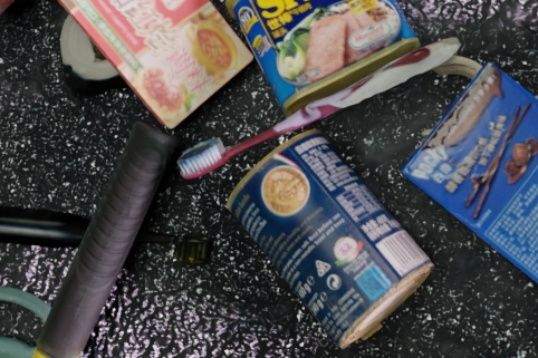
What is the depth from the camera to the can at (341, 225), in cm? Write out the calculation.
Edges: (263, 157), (391, 313)
True size across the view ≈ 12.2 cm
Apparent size = √((391 - 263)² + (313 - 157)²) = 202 px
Focal length ≈ 1020 px
Depth = focal length · true size / apparent size = 1020 · 12.2 / 202 = 61.6 cm
